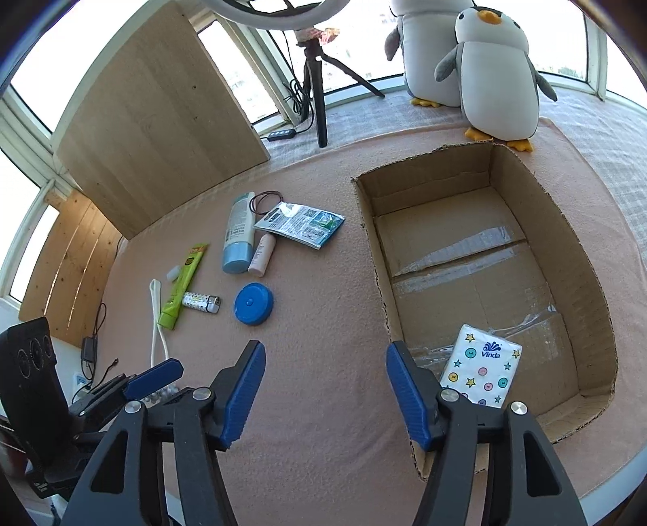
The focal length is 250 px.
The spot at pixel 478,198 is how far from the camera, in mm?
Looks like 227 mm.
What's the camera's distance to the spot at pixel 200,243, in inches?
About 15.6 in.
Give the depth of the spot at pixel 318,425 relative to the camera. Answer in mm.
203 mm.
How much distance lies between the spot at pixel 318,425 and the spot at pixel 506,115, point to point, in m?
Looks like 0.416 m.
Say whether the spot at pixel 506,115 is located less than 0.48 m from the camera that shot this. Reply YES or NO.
YES
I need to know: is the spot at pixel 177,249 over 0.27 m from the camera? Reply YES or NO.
YES
